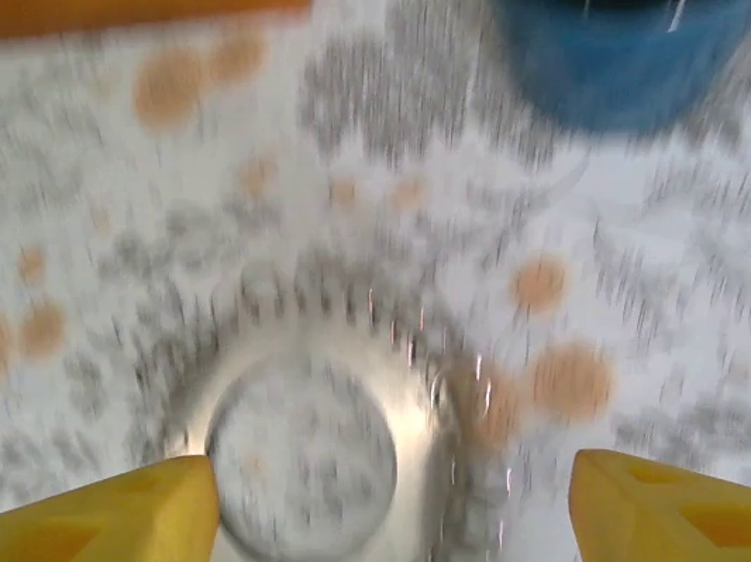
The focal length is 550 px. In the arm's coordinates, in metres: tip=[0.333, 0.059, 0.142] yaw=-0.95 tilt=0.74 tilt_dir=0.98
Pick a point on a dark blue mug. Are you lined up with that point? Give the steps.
Dark blue mug: at (623, 24)
Going straight down, the gripper lands at: (493, 438)
Error right in the image ~ 0.052 m
Error up in the image ~ 0.103 m
Image right, in the arm's axes = (cos(yaw), sin(yaw)) = (cos(-0.95), sin(-0.95)) = (0.582, -0.813)
Image up, in the arm's axes = (-sin(yaw), cos(yaw)) = (0.813, 0.582)
Move = error right * image right + error up * image up = 0.052 * (0.582, -0.813) + 0.103 * (0.813, 0.582) = (0.114, 0.018) m
New position = tip + move = (0.333, 0.059) + (0.114, 0.018) = (0.447, 0.077) m
Distance to move = sqrt(0.114**2 + 0.018**2) = 0.115 m
Lined up (within 0.02 m)? 0.115 >= 0.02, so no
